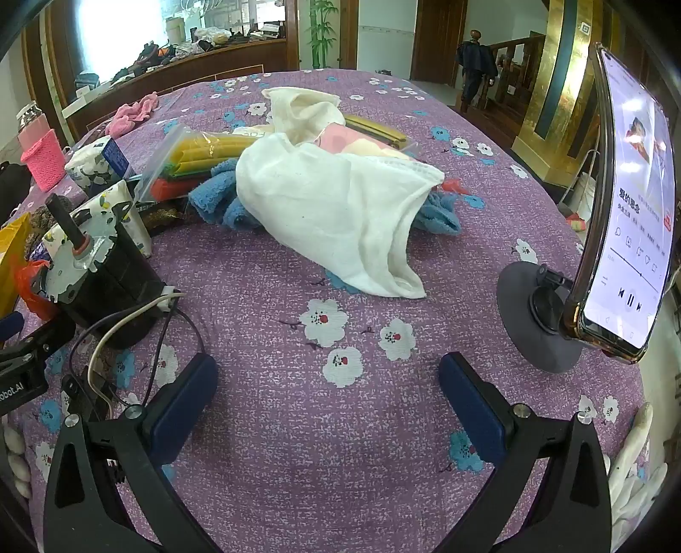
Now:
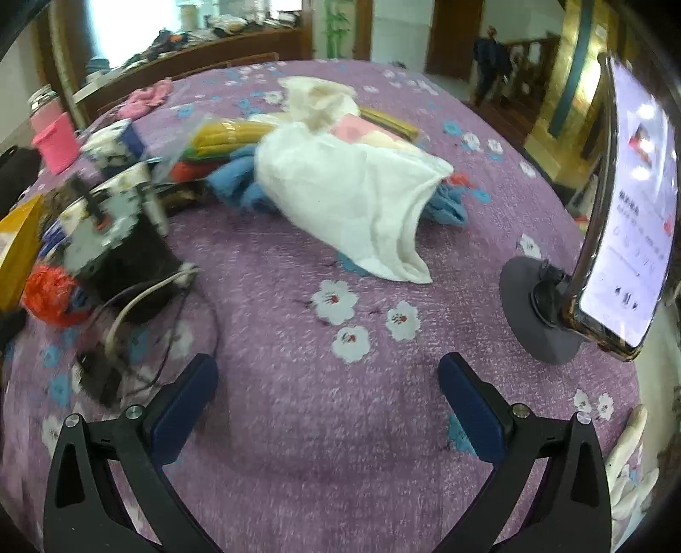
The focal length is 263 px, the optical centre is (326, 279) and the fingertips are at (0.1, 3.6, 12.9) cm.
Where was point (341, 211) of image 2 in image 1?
[327, 225]
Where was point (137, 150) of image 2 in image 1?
[121, 167]
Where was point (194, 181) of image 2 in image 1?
[176, 198]
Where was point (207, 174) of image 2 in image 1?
[189, 191]
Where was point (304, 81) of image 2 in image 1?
[287, 90]
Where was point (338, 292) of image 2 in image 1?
[327, 311]
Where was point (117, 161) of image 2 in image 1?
[100, 179]
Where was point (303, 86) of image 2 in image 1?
[286, 96]
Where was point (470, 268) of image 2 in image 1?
[466, 279]
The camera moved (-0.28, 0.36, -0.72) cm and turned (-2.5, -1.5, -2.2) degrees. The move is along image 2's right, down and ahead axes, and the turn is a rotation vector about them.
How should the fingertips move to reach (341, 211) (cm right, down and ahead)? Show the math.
In image 1: (327, 225)
Lens distortion: small
Without the rotation = (327, 225) rotated by (2.5, 1.5, 2.2) degrees = (336, 213)
Disparity in x = 336 - 341 = -5 px, too small to triangulate
Depth by eye ≈ 11.6 cm
Right of the camera = (x - centre x) * depth / focal length = (341 - 326) * 11.6 / 263 = 0.7 cm
Down from the camera = (y - centre y) * depth / focal length = (211 - 279) * 11.6 / 263 = -3.0 cm
Offset = (right, down, depth) - fingertips = (0.7, -3.0, 11.6) - (0.1, 3.6, 12.9) = (0.6, -6.6, -1.3) cm
Between the fingers? no
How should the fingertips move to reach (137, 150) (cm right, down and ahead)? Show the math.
In image 1: (121, 167)
Lens distortion: too large to triangulate
Depth by eye ≈ 15.3 cm
Right of the camera ≈ -15.4 cm
Down from the camera ≈ -10.5 cm
Offset = (right, down, depth) - fingertips = (-15.4, -10.5, 15.3) - (0.1, 3.6, 12.9) = (-15.5, -14.1, 2.4) cm
Between the fingers? no
